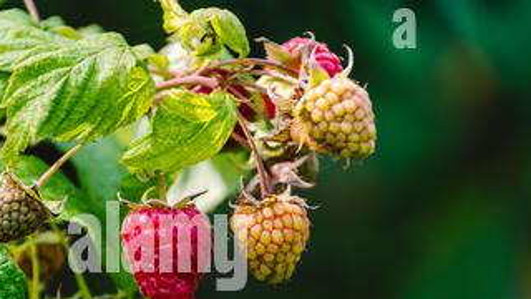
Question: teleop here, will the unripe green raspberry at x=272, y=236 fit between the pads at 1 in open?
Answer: yep

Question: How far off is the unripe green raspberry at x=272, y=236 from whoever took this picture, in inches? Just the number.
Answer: 15.3

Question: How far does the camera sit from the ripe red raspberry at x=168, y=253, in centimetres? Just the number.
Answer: 39.4

